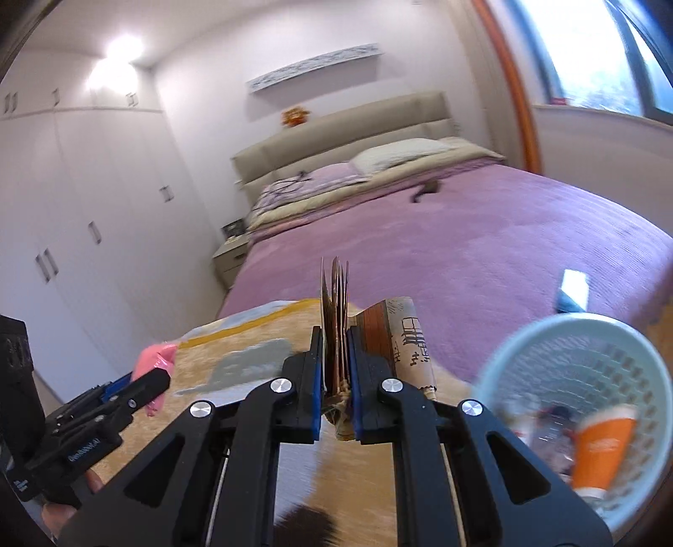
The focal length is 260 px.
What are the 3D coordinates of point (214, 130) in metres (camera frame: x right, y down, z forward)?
(-1.081, -1.276, 1.870)

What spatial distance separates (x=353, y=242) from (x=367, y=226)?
151mm

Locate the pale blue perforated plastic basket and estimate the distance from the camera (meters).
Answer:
(526, 349), 0.225 meters

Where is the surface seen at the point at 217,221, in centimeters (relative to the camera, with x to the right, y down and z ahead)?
(-113.7, -50.0, 226.6)

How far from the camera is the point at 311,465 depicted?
0.601 feet

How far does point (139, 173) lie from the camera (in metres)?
1.343

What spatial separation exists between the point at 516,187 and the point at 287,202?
130.9cm

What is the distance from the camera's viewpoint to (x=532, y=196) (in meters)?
0.858

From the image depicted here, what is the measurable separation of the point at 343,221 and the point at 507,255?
850mm

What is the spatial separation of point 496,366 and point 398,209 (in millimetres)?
1083

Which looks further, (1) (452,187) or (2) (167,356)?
(1) (452,187)

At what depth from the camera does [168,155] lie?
1.727 metres

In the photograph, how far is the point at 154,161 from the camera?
1.530 m

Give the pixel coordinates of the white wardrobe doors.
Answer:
[84,236]

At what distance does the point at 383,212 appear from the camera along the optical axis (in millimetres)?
1229

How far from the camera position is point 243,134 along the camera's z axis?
1926mm

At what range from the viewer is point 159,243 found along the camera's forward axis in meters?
1.464

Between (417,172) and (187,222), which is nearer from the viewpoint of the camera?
(417,172)

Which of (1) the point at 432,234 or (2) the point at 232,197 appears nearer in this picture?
(1) the point at 432,234
